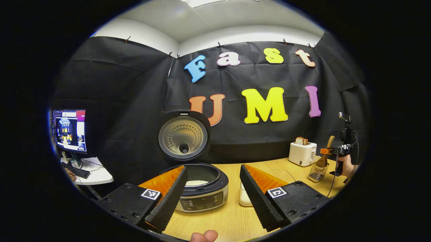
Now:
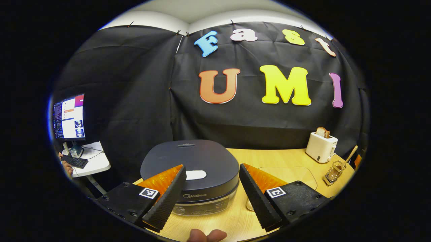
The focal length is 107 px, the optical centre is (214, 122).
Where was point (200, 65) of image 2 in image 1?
[190, 90]
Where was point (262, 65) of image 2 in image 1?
[244, 89]
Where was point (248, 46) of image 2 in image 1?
[232, 71]
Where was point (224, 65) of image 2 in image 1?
[211, 91]
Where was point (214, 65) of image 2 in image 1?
[202, 91]
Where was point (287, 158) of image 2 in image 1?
[272, 167]
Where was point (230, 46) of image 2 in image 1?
[216, 72]
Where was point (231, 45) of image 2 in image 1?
[217, 70]
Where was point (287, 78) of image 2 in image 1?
[265, 99]
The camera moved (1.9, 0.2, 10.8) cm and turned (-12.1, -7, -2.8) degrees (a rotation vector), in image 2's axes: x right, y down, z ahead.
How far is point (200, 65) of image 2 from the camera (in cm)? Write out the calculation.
Same point in image 1: (190, 90)
Lens distortion: too large to triangulate
Depth by eye ≈ 77.1 cm
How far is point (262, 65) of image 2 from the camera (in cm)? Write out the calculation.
Same point in image 1: (244, 89)
Lens distortion: too large to triangulate
Depth by eye ≈ 55.6 cm
